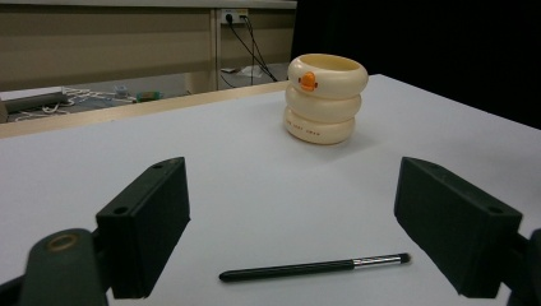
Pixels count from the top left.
> What distance separates the brush seen at <313, 267> from the camera?
Seen from the camera, the brush seen at <313, 267> lies at a depth of 0.212 m.
> Depth of the surface at <417, 134> minus depth of the surface at <503, 231>?
Behind the surface at <503, 231>, at a greater camera distance, sits the surface at <417, 134>, by 0.364 m.
> Measured from the camera, is the surface at <98, 106> farther than the surface at <295, 84>? (Y/N)
Y
> Find the depth of the surface at <294, 145>.
The surface at <294, 145> lies at roughly 0.370 m from the camera.
